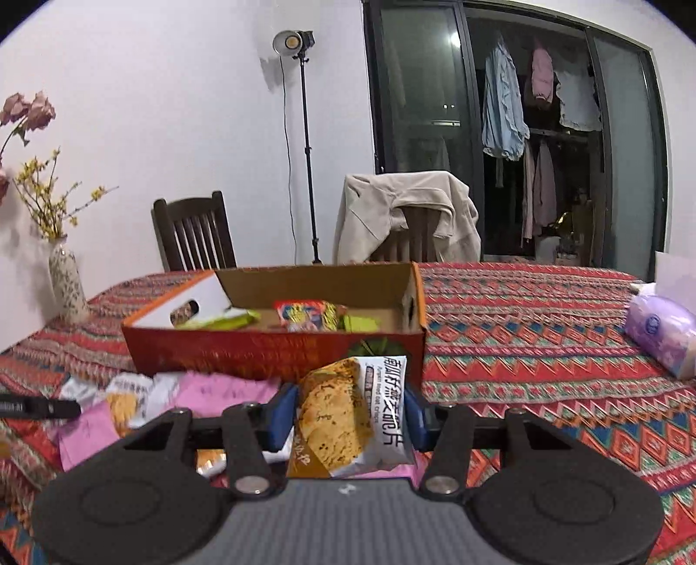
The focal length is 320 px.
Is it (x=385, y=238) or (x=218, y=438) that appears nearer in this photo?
(x=218, y=438)

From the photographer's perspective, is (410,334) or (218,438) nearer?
(218,438)

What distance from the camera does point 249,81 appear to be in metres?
1.340

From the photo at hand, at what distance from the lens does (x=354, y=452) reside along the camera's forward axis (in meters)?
0.104

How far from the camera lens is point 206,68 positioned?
1.002 meters

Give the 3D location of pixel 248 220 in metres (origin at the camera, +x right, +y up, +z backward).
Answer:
(-0.488, 0.455, -1.482)

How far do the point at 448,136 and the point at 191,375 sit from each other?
2.105 m

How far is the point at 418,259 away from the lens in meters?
1.253

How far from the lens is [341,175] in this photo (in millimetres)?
1827

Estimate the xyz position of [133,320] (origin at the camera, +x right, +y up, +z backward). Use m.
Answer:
(-0.253, -0.008, -0.321)

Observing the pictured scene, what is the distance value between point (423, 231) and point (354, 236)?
0.272 m

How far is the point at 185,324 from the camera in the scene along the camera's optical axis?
0.409 m

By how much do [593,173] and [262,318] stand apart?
13.346ft

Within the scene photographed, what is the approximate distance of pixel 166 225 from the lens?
0.911 metres

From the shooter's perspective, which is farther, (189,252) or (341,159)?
(341,159)

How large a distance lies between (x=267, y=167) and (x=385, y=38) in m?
1.229

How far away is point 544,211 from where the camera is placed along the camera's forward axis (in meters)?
2.760

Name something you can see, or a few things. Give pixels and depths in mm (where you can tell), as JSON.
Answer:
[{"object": "flowered vase", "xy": [65, 283]}, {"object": "light stand", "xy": [308, 161], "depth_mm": 1745}, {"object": "red cardboard box", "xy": [270, 348], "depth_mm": 273}, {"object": "purple tissue pack", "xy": [661, 335]}, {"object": "white-and-yellow cracker packet", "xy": [348, 417], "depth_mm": 112}]
